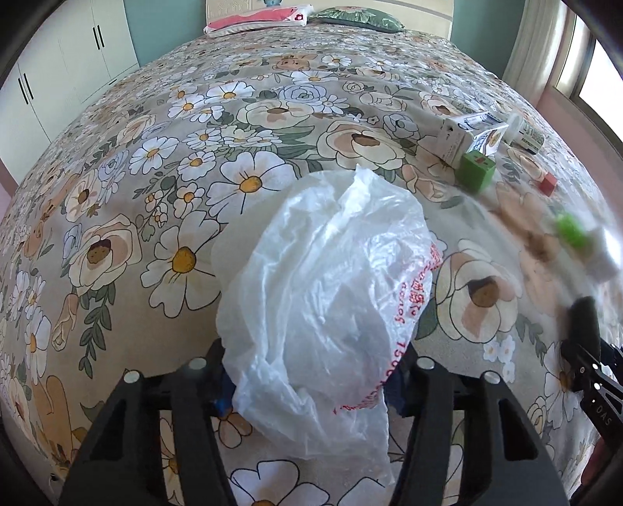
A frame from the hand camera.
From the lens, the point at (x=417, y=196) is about 18 cm away.
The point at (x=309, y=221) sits 8 cm from the camera.
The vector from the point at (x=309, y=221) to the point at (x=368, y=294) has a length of 3 cm.
